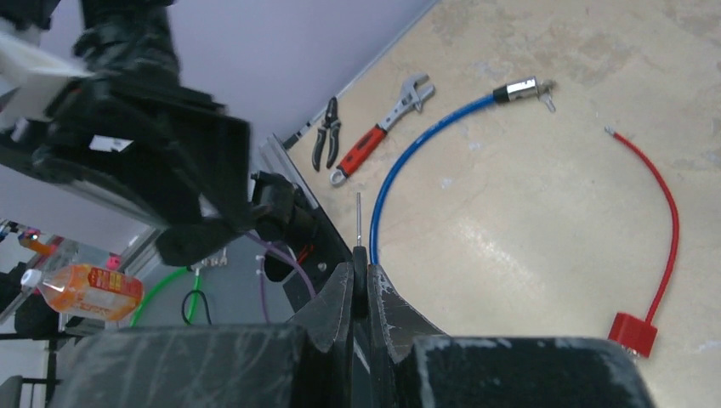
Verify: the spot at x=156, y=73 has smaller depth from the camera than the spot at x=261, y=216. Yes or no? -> Yes.
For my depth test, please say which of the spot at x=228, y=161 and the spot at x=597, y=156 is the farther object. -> spot at x=597, y=156
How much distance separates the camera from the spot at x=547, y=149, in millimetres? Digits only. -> 491
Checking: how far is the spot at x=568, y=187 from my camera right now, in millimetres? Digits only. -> 456
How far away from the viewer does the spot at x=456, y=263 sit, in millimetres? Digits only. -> 490
